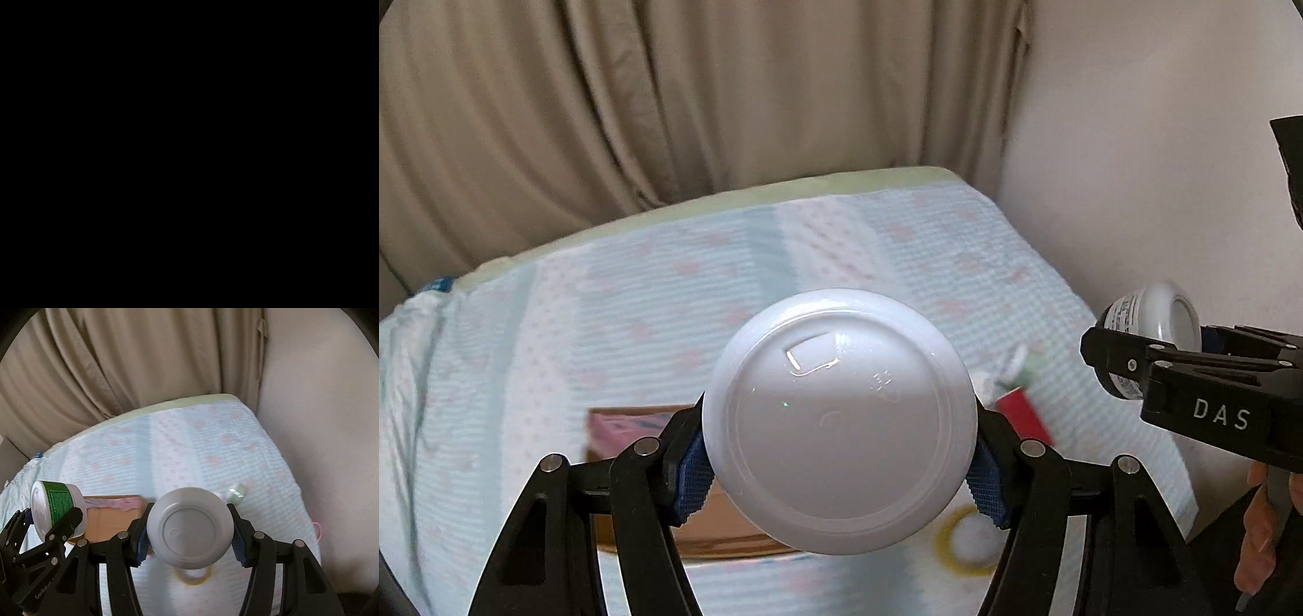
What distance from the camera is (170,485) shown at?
17.62 inches

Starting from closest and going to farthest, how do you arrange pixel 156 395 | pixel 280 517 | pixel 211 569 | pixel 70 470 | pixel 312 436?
pixel 211 569 < pixel 280 517 < pixel 312 436 < pixel 70 470 < pixel 156 395

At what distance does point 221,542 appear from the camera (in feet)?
0.26

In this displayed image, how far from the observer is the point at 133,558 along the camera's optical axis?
2.43 inches

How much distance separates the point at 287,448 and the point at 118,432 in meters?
0.83

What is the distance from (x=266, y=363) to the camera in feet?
1.88

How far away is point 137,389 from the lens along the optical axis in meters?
0.66

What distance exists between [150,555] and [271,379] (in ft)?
3.01

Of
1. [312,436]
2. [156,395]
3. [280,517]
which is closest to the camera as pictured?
[280,517]

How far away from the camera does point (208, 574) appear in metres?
0.28

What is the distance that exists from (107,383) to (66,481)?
56.0 cm

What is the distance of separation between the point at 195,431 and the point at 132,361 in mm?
477

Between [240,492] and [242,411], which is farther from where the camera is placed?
[242,411]

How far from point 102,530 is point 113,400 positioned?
697 mm

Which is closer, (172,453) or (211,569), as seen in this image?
(211,569)

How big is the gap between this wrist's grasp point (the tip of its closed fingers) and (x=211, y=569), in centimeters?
27.5

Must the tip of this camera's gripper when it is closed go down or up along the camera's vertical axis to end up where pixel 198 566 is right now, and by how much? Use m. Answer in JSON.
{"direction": "down", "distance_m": 0.028}

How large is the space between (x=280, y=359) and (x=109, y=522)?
966mm

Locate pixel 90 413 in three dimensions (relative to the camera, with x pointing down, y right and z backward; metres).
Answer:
(-0.309, -0.598, -0.680)

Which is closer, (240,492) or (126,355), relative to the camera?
(240,492)

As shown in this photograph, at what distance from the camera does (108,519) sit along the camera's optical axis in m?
0.38

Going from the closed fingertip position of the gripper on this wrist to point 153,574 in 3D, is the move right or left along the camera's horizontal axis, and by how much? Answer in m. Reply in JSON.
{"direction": "left", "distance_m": 0.097}

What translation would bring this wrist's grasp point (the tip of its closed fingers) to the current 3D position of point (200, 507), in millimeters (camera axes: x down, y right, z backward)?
(-12, 5, 46)

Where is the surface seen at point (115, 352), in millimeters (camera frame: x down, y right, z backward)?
(-553, -368, -483)

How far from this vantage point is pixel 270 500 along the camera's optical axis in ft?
1.24

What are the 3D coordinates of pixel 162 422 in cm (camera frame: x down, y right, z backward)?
(-18.4, -11.9, -60.3)

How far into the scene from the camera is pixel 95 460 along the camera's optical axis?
21.23 inches
